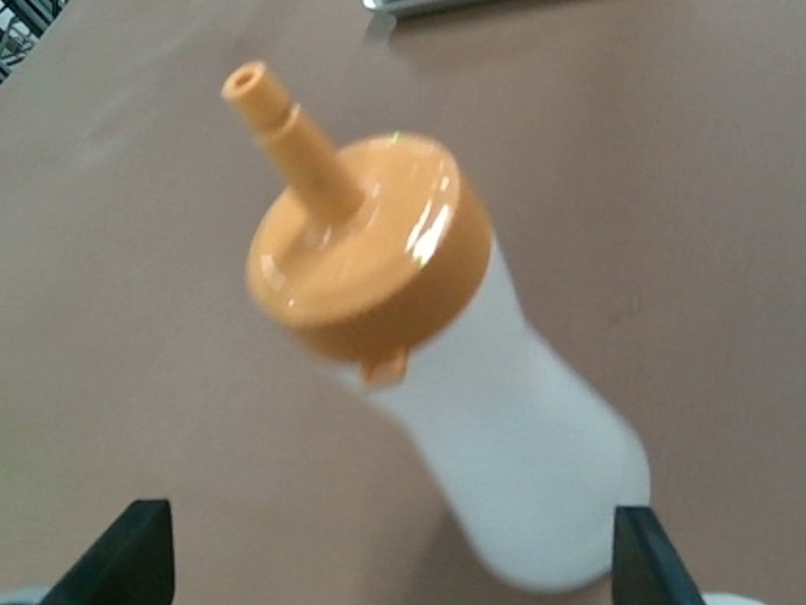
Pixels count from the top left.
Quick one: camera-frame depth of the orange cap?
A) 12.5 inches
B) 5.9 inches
B)
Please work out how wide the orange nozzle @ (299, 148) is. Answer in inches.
0.4 inches
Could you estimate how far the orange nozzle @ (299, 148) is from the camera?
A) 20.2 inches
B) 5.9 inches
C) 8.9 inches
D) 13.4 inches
B)
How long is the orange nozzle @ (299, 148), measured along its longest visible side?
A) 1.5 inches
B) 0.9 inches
A)
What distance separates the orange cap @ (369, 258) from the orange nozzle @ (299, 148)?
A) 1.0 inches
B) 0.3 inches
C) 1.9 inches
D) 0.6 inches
A)
